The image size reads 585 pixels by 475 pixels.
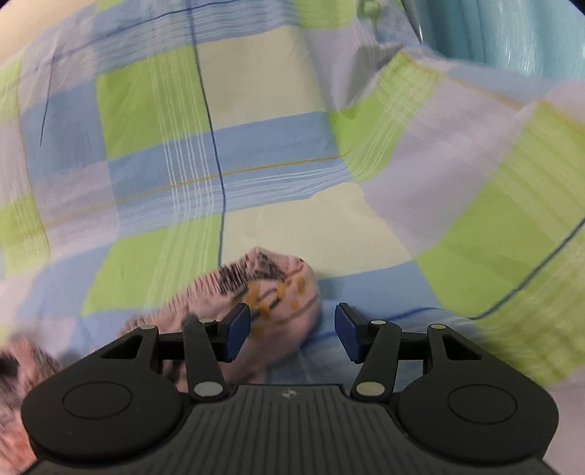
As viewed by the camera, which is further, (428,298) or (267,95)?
(267,95)

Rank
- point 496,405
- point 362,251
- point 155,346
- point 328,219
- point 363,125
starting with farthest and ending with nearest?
point 363,125 → point 328,219 → point 362,251 → point 155,346 → point 496,405

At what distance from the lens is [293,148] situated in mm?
380

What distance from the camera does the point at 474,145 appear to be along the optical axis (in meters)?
0.18

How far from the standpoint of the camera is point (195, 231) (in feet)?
1.05

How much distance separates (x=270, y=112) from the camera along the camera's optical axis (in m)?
0.36

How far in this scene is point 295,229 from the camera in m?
0.29

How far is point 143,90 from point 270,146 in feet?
0.72

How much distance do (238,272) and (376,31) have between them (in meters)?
0.41

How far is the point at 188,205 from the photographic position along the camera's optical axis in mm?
370

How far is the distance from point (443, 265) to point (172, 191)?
361 millimetres

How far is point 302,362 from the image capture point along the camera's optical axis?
6.25 inches

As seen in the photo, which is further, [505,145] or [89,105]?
[89,105]

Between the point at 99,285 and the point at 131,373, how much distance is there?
276 mm

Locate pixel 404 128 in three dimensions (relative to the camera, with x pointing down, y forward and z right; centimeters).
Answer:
(-13.7, 27.0, 12.9)

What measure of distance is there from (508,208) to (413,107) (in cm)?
17.1

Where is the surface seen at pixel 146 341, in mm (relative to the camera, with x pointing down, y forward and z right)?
(28, 74, -44)

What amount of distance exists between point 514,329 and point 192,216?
369 mm

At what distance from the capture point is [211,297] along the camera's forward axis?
0.15 metres

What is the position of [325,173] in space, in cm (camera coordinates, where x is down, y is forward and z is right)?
(-10.4, 36.7, 5.0)

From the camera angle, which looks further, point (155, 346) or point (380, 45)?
point (380, 45)

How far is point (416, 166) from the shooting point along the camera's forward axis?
9.70 inches

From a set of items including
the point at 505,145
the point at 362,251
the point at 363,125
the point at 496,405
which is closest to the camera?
the point at 496,405
